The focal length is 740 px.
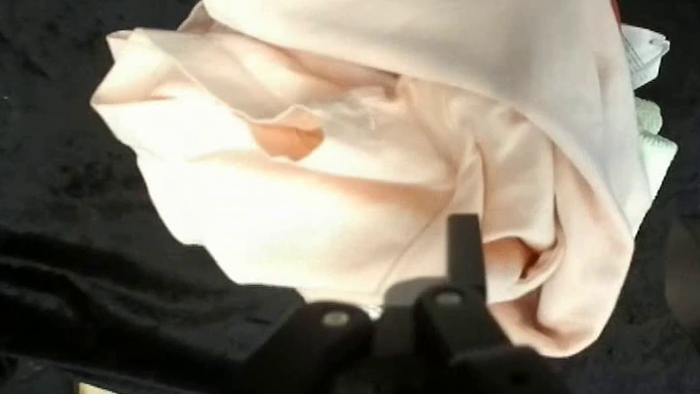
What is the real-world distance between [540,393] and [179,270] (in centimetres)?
35.7

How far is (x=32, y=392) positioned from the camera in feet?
1.469

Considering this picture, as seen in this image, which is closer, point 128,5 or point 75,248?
point 128,5

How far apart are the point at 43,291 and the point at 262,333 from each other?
11.9 centimetres

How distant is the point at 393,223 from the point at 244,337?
23.8 cm

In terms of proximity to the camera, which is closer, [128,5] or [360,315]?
[360,315]

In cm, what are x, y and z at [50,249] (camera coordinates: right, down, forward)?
(-16.0, 2.7, 42.6)

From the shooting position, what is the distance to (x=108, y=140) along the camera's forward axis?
399 millimetres

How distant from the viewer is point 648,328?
1.416ft

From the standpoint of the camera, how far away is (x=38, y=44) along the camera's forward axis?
379 mm

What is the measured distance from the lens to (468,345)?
0.339ft

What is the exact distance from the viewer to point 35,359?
0.431m

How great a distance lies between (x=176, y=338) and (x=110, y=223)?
0.249 ft

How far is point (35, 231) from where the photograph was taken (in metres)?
0.423

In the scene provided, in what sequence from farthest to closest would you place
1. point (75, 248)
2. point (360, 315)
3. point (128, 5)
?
point (75, 248)
point (128, 5)
point (360, 315)

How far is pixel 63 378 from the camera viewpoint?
45.0 cm

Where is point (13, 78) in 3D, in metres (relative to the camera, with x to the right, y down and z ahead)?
(-0.164, -0.059, 0.388)

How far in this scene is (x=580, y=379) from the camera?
1.469 feet

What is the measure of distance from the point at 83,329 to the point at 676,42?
0.357 meters

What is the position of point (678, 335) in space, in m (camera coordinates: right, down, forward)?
(0.199, 0.085, 0.433)

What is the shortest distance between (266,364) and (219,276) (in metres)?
0.325

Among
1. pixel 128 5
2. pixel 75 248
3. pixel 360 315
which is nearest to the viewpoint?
pixel 360 315
